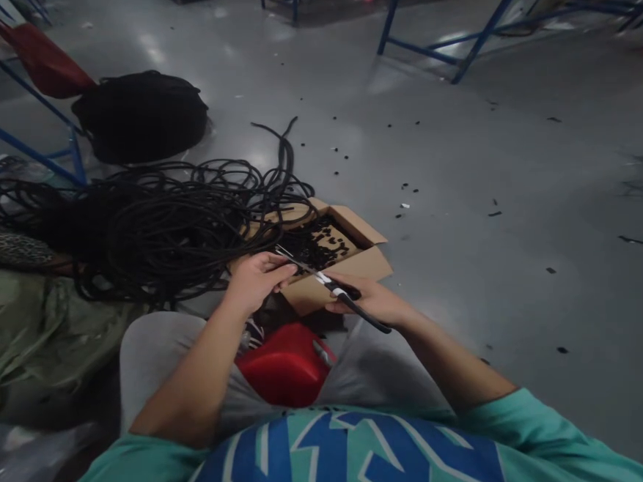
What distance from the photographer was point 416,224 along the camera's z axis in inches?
46.41

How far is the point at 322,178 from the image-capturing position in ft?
4.18

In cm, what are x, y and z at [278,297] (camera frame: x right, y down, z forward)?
(-18.8, 31.9, 97.5)

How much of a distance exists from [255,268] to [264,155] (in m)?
1.33

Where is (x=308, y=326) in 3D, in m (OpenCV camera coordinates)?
(-0.052, 0.422, 0.882)

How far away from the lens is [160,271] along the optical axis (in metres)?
0.79

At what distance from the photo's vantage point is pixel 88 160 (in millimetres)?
1265

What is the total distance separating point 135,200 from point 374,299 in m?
1.26

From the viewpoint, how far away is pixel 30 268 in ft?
2.44

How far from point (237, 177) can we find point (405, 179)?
92.0cm

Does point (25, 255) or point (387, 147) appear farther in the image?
point (387, 147)

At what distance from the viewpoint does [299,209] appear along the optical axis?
3.404ft

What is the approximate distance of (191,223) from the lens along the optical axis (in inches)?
34.24

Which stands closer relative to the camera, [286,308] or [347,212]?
[286,308]

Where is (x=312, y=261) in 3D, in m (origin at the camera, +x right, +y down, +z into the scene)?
(-0.045, 0.113, 0.985)

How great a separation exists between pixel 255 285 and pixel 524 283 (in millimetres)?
1213

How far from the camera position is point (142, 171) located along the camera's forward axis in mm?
1287

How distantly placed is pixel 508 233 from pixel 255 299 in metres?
1.34

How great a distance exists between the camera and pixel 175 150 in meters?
1.35

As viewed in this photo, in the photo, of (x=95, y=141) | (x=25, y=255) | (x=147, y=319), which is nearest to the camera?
(x=147, y=319)

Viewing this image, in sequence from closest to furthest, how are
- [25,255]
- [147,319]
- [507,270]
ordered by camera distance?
1. [147,319]
2. [25,255]
3. [507,270]

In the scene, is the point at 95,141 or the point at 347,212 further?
the point at 95,141

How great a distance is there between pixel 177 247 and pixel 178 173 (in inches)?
33.12
